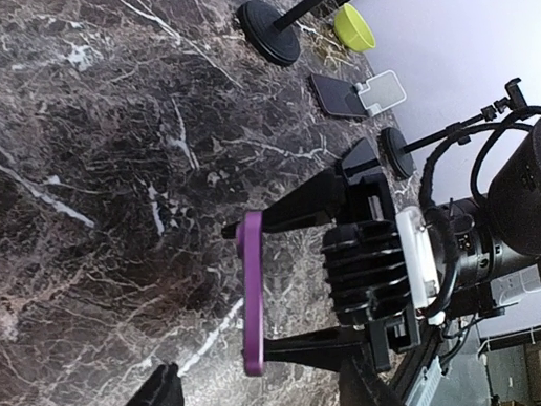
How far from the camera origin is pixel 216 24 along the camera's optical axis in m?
0.397

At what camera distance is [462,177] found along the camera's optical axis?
0.797 metres

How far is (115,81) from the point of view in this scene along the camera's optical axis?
0.270 metres

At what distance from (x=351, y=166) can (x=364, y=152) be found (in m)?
0.069

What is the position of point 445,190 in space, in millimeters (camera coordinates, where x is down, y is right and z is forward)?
(-28, 437, 831)

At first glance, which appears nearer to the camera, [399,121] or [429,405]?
[429,405]

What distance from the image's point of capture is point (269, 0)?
0.526 m

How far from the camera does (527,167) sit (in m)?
0.132

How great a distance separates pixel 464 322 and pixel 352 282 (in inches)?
29.79

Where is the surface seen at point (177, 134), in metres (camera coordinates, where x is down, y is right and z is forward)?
(-0.059, -0.081, 0.304)

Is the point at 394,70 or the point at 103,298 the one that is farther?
the point at 394,70

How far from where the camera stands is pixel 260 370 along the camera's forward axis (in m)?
0.133

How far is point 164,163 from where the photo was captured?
28.5cm

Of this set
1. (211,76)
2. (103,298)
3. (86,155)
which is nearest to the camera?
(103,298)

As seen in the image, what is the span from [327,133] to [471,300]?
442 millimetres

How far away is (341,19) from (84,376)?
719 millimetres

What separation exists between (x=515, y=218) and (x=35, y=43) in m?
0.339

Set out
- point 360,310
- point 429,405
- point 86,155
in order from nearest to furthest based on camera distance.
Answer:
point 360,310
point 86,155
point 429,405

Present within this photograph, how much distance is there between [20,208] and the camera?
189mm

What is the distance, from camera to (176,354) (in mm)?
240

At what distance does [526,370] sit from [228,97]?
7.120 m

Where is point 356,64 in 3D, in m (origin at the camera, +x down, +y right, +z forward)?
(-0.294, 0.188, 0.718)
